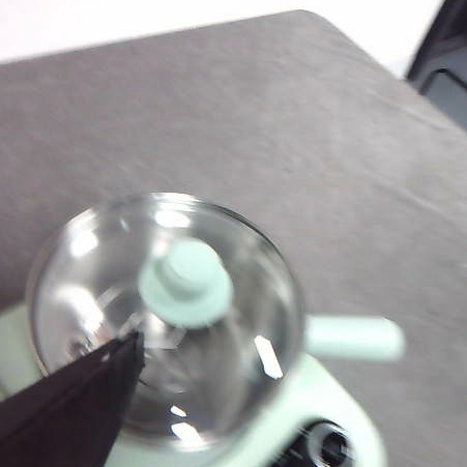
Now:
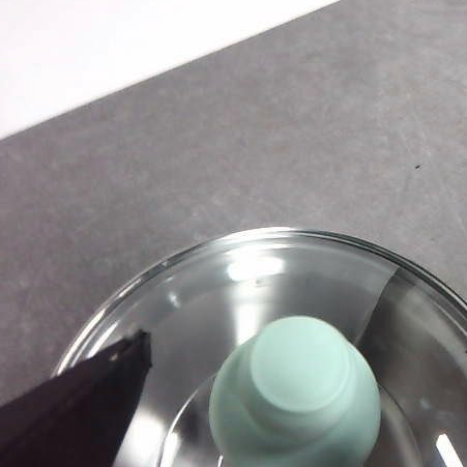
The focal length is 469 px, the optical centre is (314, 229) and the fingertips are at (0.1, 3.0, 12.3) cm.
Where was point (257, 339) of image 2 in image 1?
[175, 248]
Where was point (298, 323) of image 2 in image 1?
[198, 244]
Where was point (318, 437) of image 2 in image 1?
[199, 297]
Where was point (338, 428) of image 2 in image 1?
[209, 294]
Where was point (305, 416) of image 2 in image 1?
[196, 285]
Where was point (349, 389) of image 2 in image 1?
[218, 279]
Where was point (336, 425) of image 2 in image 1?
[209, 293]
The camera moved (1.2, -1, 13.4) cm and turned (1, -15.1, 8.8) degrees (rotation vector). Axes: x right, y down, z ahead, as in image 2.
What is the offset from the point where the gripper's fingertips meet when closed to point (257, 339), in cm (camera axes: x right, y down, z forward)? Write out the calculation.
In image 1: (175, 248)
Lens distortion: small
With the camera's turn undone = (175, 248) rotated by (-1, 15.1, -8.8) degrees = (307, 266)
Parallax in y = 266 - 339 = -73 px
Pixels from centre = 266 - 229 = 37 px
Depth = (focal length × move down - pixels from centre × move ahead) / parallax = (469 × (-1) - 37 × 13.4) / (-73) = (-469 - 495.8) / (-73) = -964.8 / (-73) = 13.2 cm
Right of the camera = (x - centre x) × depth / focal length = (257 - 314) × 13.2 / 469 = -1.6 cm
Down from the camera = (y - centre y) × depth / focal length = (339 - 229) × 13.2 / 469 = 3.1 cm
From the fingertips = (right, down, depth) - fingertips = (-1.6, 3.1, 13.2) - (0.1, 3.0, 12.3) = (-1.7, 0.1, 0.9) cm
Between the fingers? maybe
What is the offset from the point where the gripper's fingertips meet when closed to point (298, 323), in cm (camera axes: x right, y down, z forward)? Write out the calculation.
In image 1: (198, 244)
Lens distortion: small
With the camera's turn undone = (198, 244) rotated by (-1, 15.1, -8.8) degrees = (328, 259)
Parallax in y = 259 - 323 = -64 px
Pixels from centre = 259 - 229 = 30 px
Depth = (focal length × move down - pixels from centre × move ahead) / parallax = (469 × (-1) - 30 × 13.4) / (-64) = (-469 - 402) / (-64) = -871 / (-64) = 13.6 cm
Right of the camera = (x - centre x) × depth / focal length = (298 - 314) × 13.6 / 469 = -0.5 cm
Down from the camera = (y - centre y) × depth / focal length = (323 - 229) × 13.6 / 469 = 2.7 cm
From the fingertips = (right, down, depth) - fingertips = (-0.5, 2.7, 13.6) - (0.1, 3.0, 12.3) = (-0.6, -0.3, 1.3) cm
Between the fingers? maybe
